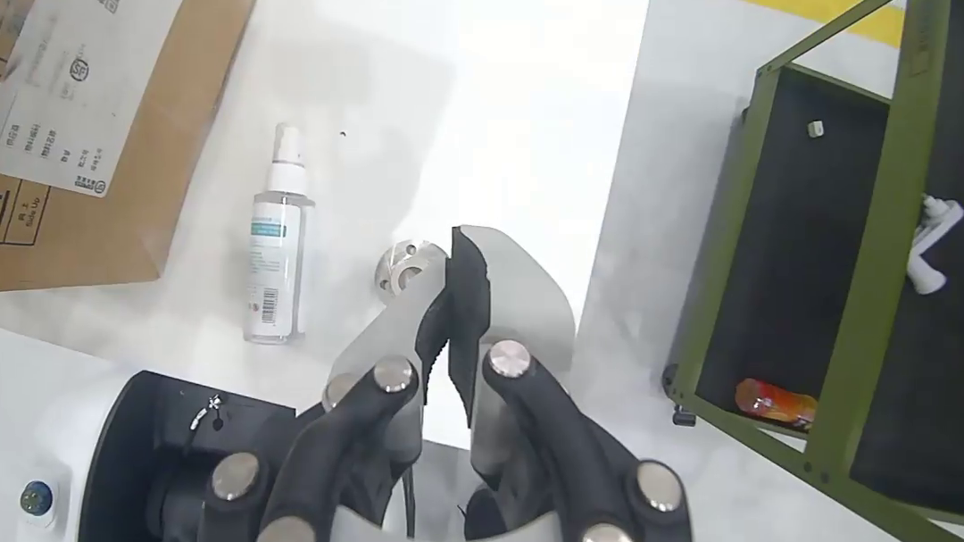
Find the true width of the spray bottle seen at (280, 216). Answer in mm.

33

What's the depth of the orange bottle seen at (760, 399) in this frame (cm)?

74.4

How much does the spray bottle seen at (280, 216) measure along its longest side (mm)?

139

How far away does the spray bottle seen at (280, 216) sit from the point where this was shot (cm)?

26.7

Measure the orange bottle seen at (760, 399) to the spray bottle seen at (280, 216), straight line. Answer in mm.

850

